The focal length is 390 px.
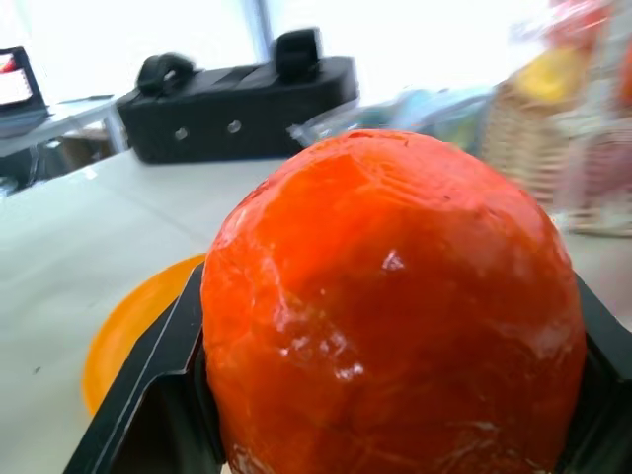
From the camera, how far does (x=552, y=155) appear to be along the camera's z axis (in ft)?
1.042

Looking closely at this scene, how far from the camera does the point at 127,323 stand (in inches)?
12.15

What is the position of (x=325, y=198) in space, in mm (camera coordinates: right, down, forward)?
(2, -5, 56)

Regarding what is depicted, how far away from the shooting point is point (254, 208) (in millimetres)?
62

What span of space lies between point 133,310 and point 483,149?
36.4 cm

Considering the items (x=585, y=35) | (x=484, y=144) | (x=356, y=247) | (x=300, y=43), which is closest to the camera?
(x=356, y=247)

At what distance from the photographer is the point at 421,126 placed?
48.2cm

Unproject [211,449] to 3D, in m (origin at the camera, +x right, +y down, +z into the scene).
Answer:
(-0.017, 0.037, 0.067)

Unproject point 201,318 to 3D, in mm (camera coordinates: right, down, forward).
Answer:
(-18, 14, 65)

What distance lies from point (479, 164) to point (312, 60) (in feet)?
1.872

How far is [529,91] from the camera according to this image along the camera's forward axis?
1.094 ft

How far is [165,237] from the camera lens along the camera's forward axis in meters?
0.444

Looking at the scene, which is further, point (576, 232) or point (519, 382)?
point (576, 232)

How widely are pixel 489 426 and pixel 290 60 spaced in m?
0.566

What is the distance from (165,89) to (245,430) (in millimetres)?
673

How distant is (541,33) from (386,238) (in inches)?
14.32

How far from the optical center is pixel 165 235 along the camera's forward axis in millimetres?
449

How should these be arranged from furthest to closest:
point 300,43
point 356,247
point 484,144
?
point 300,43 > point 484,144 > point 356,247

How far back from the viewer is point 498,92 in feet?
1.194

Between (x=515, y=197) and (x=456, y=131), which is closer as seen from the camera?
(x=515, y=197)

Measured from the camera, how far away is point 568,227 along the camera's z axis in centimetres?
33.5

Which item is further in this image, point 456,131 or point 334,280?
point 456,131

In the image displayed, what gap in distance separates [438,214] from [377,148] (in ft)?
0.050
